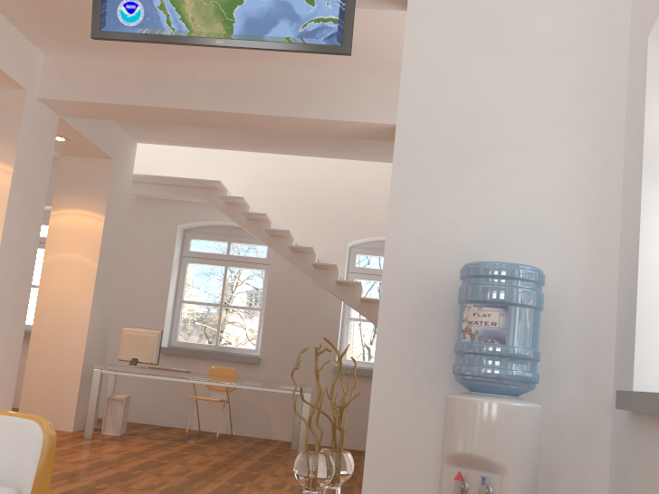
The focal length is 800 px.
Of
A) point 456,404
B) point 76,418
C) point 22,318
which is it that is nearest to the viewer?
point 456,404

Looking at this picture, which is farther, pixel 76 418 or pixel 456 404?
pixel 76 418

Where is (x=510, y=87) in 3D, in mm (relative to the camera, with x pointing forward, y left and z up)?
(4084, -915, 807)

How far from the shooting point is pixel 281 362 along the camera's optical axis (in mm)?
10314

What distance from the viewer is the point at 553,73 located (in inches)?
161

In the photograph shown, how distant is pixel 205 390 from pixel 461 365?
7252 mm

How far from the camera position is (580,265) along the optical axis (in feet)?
12.9

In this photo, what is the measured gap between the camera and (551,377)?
3.85 metres

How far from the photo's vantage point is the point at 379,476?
12.6ft

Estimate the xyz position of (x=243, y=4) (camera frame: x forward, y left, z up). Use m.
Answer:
(4.13, 0.45, 1.26)

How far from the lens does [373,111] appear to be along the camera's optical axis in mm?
6655

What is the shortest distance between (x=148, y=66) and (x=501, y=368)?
4601 mm

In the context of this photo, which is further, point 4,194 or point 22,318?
point 22,318

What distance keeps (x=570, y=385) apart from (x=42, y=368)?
6.38 m

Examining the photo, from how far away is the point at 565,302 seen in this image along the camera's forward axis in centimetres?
390

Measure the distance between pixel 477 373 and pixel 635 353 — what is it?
2.30 ft

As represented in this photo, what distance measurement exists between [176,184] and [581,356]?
6.95m

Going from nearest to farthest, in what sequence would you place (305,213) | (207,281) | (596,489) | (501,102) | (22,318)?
(596,489), (501,102), (22,318), (305,213), (207,281)

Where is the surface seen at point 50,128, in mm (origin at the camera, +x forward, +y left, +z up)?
(7200, 2542, 1075)

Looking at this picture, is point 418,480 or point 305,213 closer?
point 418,480

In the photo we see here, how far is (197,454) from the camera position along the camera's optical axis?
7759 mm

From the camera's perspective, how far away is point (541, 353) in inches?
152

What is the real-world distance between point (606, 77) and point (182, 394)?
24.9 ft
